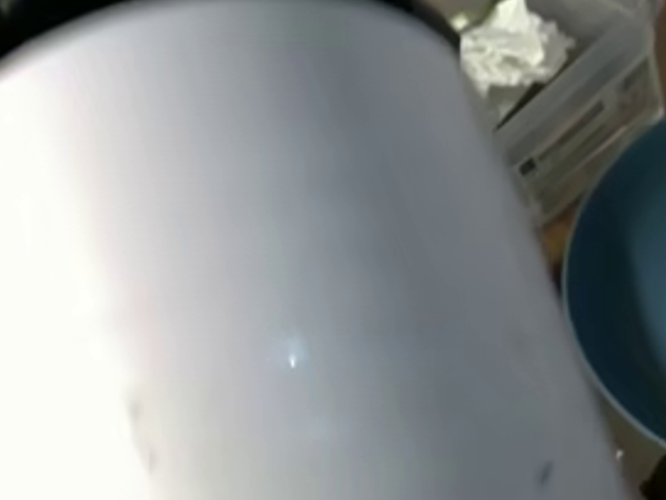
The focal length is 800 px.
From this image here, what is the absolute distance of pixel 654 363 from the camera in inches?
15.39

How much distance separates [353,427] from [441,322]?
0.49 inches

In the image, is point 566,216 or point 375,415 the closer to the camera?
point 375,415

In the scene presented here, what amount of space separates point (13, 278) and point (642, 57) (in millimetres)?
401

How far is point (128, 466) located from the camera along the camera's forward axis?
0.204 ft

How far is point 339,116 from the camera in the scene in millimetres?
72

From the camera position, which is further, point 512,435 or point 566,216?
point 566,216

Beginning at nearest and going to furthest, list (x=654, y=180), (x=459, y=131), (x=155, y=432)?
(x=155, y=432)
(x=459, y=131)
(x=654, y=180)

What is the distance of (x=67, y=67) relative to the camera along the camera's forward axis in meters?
0.072

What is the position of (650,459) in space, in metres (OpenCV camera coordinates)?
(0.148, 0.098, 0.377)

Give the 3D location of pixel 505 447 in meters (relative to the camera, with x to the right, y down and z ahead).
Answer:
(0.014, 0.016, 0.066)

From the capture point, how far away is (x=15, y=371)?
68 millimetres

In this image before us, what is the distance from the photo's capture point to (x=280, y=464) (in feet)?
0.198

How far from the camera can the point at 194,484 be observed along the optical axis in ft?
0.199

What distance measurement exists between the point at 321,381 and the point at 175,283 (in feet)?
0.047

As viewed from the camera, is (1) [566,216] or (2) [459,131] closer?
(2) [459,131]

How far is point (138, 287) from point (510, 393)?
3.3cm

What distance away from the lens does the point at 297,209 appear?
67 millimetres

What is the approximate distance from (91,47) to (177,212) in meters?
0.018

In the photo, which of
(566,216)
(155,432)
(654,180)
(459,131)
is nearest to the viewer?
(155,432)

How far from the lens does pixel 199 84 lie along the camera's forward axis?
2.77 inches

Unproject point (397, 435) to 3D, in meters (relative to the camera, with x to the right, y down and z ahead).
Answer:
(0.005, 0.015, 0.063)

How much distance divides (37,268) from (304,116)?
27 mm
